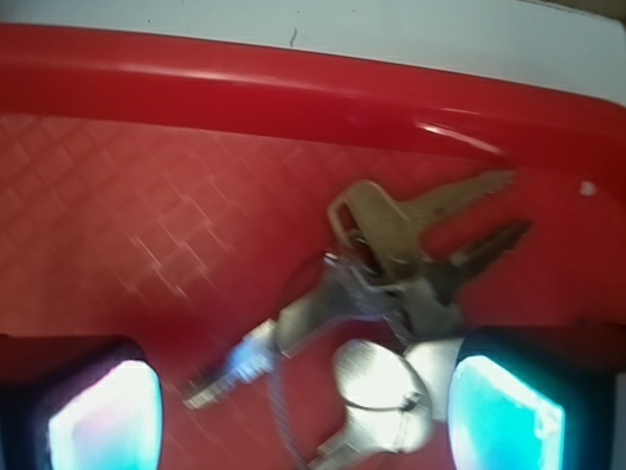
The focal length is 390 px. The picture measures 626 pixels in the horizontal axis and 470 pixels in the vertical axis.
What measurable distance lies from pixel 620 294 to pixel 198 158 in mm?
132

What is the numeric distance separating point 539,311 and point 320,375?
6.5 cm

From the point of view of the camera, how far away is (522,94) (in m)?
0.098

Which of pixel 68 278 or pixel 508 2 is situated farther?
pixel 508 2

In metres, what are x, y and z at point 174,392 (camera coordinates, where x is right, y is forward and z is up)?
(-0.036, 0.099, -0.041)

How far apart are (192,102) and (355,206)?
50 mm

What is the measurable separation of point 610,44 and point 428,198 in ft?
0.320

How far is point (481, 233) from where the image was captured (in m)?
0.111

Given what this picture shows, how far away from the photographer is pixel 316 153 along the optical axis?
10.8 centimetres

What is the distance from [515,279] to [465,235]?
20 mm

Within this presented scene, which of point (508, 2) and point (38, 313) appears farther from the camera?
point (508, 2)

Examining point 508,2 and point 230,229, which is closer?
point 230,229

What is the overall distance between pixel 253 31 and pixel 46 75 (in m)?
0.058

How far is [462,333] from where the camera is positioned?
10.5cm

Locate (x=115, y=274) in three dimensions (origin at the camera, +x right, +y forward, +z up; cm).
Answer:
(-5.2, 9.9, -1.0)

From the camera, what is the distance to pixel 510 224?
11.2cm

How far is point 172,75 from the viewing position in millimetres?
88

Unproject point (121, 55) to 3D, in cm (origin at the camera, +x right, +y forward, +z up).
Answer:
(-4.5, 8.6, 4.2)

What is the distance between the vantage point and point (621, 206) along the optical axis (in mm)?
118

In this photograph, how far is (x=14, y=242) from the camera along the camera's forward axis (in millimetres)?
96

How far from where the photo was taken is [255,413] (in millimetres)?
102
